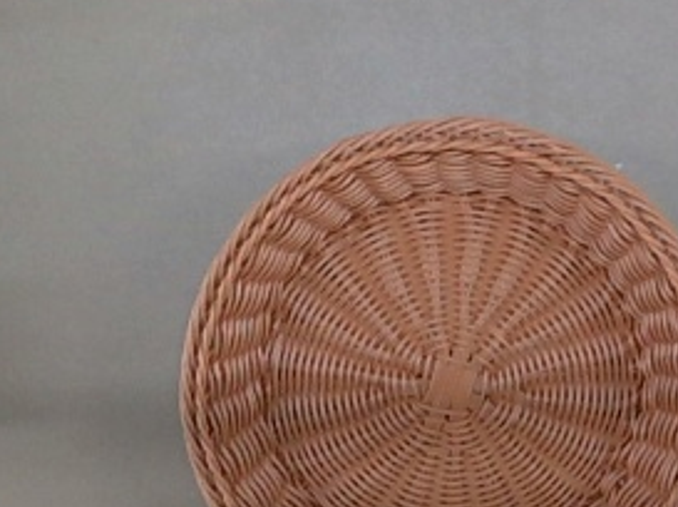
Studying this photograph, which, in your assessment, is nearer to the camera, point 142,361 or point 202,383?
point 202,383

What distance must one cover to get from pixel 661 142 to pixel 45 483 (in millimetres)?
418

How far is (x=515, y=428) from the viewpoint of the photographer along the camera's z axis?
552 millimetres

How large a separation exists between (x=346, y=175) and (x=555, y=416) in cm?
18.4

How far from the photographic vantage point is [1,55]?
584mm

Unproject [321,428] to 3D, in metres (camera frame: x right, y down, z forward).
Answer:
(-0.010, 0.103, 0.564)

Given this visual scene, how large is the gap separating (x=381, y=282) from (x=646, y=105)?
0.184 metres

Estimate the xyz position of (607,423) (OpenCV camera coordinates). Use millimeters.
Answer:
(157, 100, 547)

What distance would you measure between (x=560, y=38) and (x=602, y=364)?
188mm

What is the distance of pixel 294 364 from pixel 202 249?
85 mm

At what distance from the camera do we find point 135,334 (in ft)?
1.916

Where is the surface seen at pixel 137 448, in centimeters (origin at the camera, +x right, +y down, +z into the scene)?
(-12.0, 11.8, 58.7)

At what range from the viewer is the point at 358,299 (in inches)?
21.93

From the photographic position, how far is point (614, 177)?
0.496m

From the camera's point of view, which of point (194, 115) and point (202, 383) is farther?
point (194, 115)

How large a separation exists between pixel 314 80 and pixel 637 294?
0.220m

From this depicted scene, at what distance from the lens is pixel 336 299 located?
0.559 meters

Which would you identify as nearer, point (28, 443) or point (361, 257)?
point (361, 257)

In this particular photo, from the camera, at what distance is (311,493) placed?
564 mm

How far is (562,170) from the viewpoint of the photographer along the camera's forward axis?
0.500 metres

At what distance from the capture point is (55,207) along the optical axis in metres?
0.585
